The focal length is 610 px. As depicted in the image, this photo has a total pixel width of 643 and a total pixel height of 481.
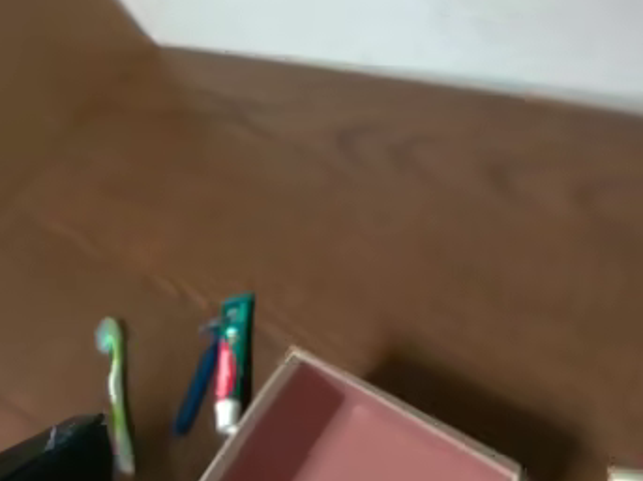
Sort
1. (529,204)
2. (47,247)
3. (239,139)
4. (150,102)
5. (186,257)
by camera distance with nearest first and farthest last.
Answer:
(529,204) → (186,257) → (239,139) → (47,247) → (150,102)

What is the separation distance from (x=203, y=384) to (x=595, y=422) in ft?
1.161

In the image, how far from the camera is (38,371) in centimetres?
71.8

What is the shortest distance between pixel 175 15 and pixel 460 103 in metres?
0.520

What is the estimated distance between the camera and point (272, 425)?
447 millimetres

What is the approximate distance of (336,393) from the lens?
48.9cm

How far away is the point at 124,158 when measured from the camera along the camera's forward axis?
35.25 inches

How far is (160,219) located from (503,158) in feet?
1.390

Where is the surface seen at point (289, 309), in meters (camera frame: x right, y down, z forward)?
(-0.029, 0.067, 0.595)

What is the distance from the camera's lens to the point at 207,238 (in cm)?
71.3

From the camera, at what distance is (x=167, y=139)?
0.873 meters

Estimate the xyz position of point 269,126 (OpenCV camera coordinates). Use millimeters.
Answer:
(-63, -143, 779)

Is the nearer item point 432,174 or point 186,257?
point 432,174

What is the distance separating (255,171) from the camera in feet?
2.432

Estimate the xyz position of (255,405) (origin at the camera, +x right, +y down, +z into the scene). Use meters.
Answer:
(-0.045, 0.117, 0.437)

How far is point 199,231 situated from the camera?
2.380 ft

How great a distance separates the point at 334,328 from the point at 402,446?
133mm

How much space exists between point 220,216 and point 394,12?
0.300m

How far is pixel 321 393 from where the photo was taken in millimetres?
475

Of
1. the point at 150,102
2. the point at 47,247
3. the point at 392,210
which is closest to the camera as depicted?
the point at 392,210

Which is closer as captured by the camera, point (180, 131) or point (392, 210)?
point (392, 210)

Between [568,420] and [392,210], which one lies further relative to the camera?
[392,210]

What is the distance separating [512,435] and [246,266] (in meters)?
0.336
